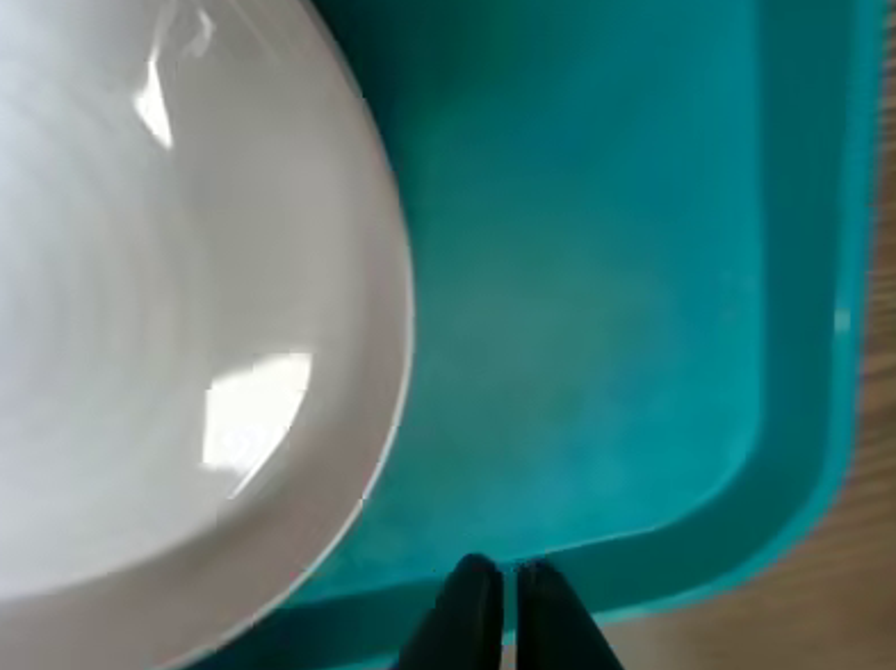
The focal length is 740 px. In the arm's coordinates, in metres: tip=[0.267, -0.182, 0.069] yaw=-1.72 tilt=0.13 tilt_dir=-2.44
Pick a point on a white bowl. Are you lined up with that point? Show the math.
White bowl: at (94, 279)
Going straight down, the gripper lands at: (474, 310)
Offset right in the image ~ -0.072 m
Offset up in the image ~ 0.014 m
Image right, in the arm's axes = (cos(yaw), sin(yaw)) = (cos(-1.72), sin(-1.72)) = (-0.149, -0.989)
Image up, in the arm's axes = (-sin(yaw), cos(yaw)) = (0.989, -0.149)
Move = offset right * image right + offset up * image up = -0.072 * (-0.149, -0.989) + 0.014 * (0.989, -0.149) = (0.025, 0.069) m
Goal = tip + move = (0.267, -0.182) + (0.025, 0.069) = (0.292, -0.113) m
Length of the move = sqrt(0.025**2 + 0.069**2) = 0.073 m
Lined up (within 0.02 m)? 0.073 >= 0.02, so no
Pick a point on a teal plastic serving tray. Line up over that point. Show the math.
Teal plastic serving tray: at (616, 67)
Going straight down, the gripper lands at: (474, 310)
Offset right in the image ~ 0.026 m
Offset up in the image ~ 0.050 m
Image right, in the arm's axes = (cos(yaw), sin(yaw)) = (cos(-1.72), sin(-1.72)) = (-0.149, -0.989)
Image up, in the arm's axes = (-sin(yaw), cos(yaw)) = (0.989, -0.149)
Move = offset right * image right + offset up * image up = 0.026 * (-0.149, -0.989) + 0.050 * (0.989, -0.149) = (0.046, -0.033) m
Goal = tip + move = (0.267, -0.182) + (0.046, -0.033) = (0.313, -0.215) m
Length of the move = sqrt(0.046**2 + (-0.033)**2) = 0.057 m
Lined up before moving (within 0.02 m)? 0.057 >= 0.02, so no
